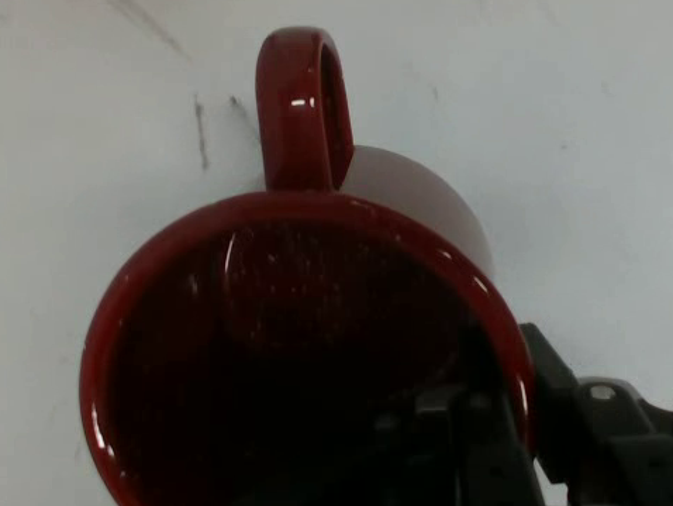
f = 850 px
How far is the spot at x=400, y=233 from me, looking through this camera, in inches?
That's 6.3 in.
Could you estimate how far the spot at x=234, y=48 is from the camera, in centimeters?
Its depth is about 33.9 cm.
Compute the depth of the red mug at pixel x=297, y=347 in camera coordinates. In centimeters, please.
Depth: 24.1 cm.
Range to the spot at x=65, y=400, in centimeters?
Somewhere near 36.6 cm.
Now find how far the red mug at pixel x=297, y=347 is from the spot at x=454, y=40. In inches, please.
My estimate is 5.5 in.
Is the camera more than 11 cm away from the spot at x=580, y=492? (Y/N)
Y
